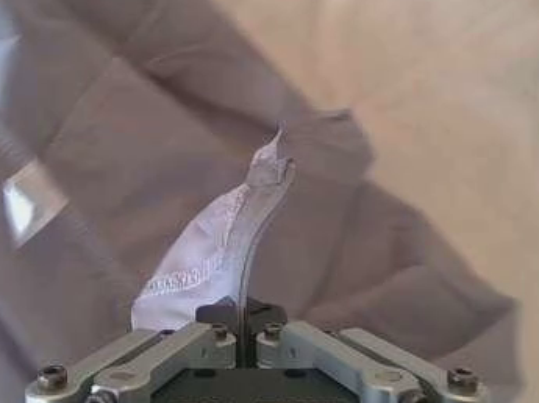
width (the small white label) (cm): 2.5
